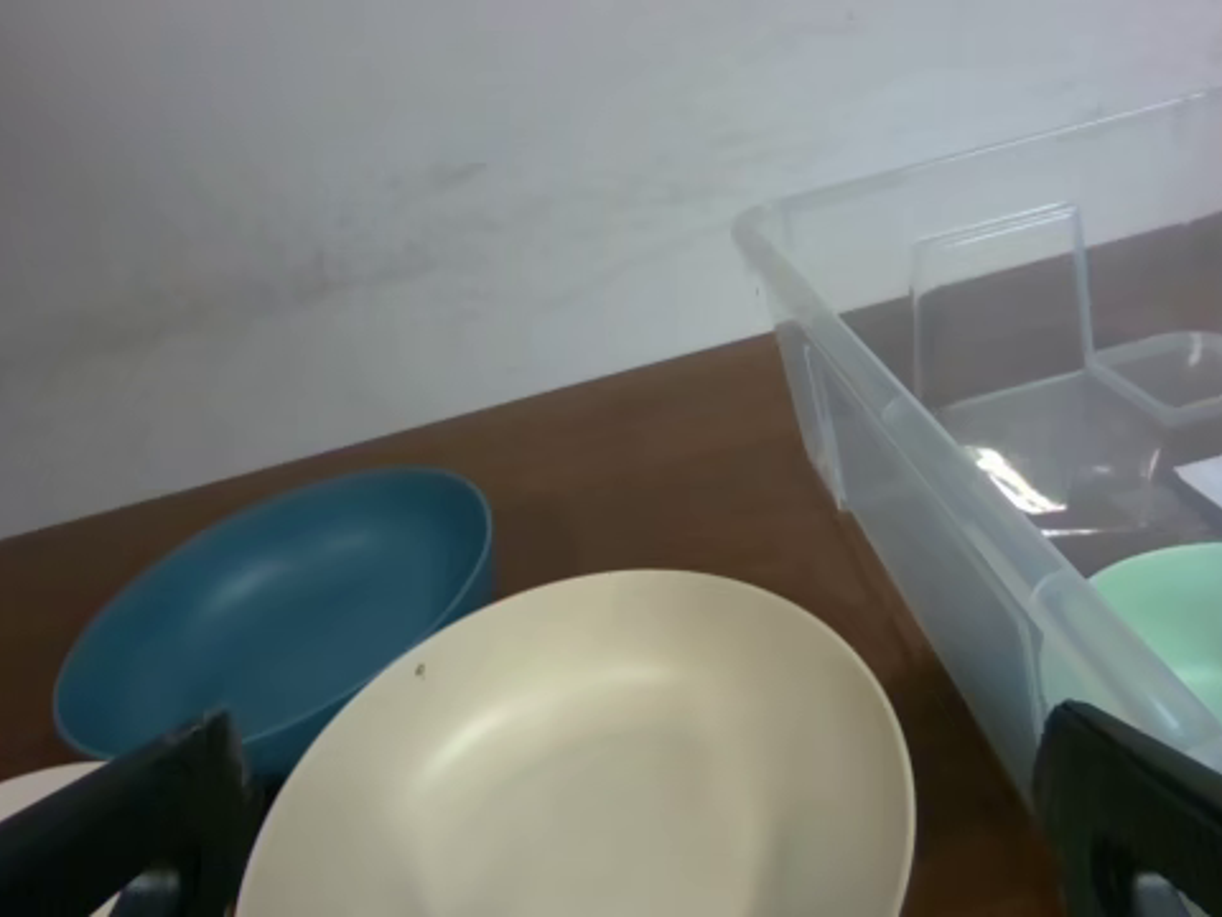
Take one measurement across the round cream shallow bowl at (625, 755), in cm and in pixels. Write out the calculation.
Real span ≈ 19.5 cm
Edges: (314, 743), (902, 743)
Apparent span = 902 − 314 = 588 px
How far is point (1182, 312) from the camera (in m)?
0.470
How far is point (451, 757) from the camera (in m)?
0.314
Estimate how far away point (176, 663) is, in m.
0.416
